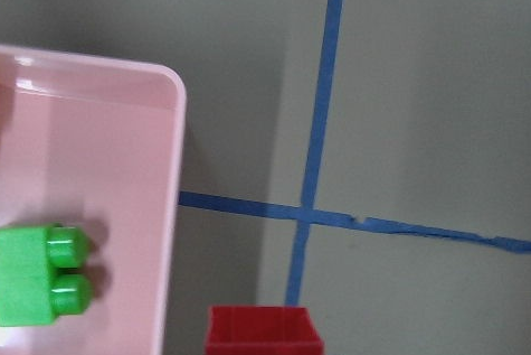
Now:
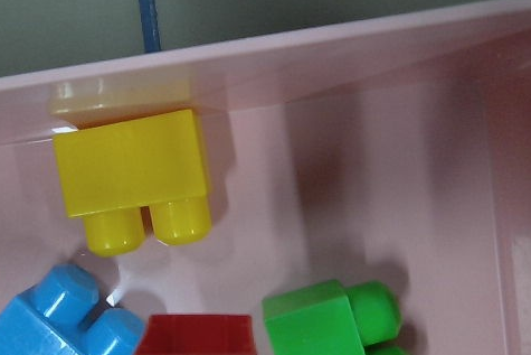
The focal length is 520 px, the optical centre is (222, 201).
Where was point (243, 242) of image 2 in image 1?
[3, 181]
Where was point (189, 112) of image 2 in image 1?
out of view
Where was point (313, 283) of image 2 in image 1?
[45, 222]
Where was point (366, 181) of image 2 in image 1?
[95, 161]
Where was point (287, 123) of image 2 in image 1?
[52, 108]
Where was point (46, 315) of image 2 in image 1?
out of view
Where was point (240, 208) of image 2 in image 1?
[7, 158]
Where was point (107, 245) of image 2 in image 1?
out of view
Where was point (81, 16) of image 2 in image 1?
out of view
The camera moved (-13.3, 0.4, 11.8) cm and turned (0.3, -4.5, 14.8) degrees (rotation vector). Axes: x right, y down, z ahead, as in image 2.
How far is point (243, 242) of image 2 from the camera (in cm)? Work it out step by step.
In image 1: (3, 181)
Lens distortion: small
With the camera's turn undone = (3, 181) rotated by (-0.3, 4.5, -14.8) degrees = (52, 234)
Parallax in x = 52 - 243 = -191 px
Pixels from centre = 52 - 222 = -170 px
Depth = (focal length * move right - pixels from centre * move ahead) / parallax = (520 * (-13.3) - (-170) * 11.8) / (-191) = (-6916 - (-2006)) / (-191) = -4910 / (-191) = 25.7 cm
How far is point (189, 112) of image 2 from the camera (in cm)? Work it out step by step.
In image 1: out of view, so can't triangulate
Depth by eye: about 22.3 cm
